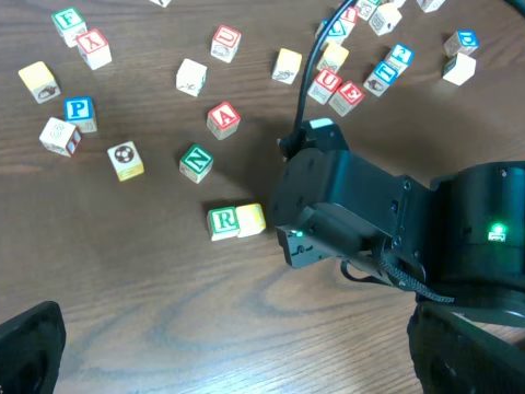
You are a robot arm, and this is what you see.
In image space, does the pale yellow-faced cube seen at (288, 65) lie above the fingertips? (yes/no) Yes.
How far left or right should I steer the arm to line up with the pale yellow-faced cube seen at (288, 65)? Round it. It comes to 7 cm to the right.
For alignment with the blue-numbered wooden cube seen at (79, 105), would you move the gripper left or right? Left for the blue-numbered wooden cube seen at (79, 105).
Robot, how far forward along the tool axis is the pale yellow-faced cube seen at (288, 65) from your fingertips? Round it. Close to 43 cm.
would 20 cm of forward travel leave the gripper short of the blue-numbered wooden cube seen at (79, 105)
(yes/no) Yes
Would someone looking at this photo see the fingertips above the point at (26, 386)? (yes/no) Yes.
